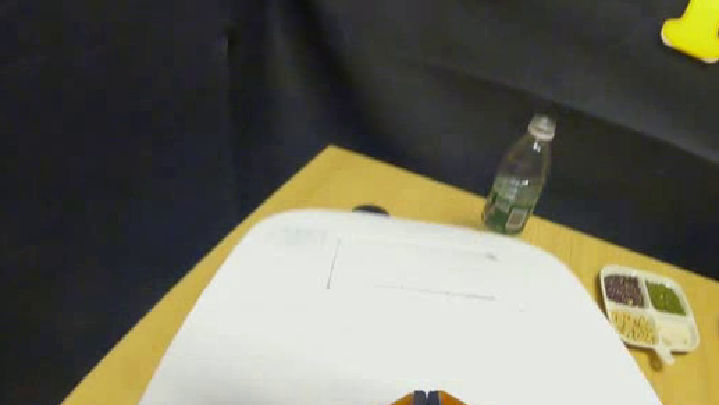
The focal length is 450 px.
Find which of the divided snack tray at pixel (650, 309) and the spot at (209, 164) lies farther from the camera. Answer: the spot at (209, 164)
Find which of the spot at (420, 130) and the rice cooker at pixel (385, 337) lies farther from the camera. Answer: the spot at (420, 130)
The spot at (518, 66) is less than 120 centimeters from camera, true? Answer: yep
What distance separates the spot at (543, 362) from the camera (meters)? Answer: 0.188 meters
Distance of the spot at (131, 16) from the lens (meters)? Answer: 0.535 meters
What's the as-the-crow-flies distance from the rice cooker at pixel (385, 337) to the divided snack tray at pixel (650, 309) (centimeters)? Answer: 45.2 centimeters
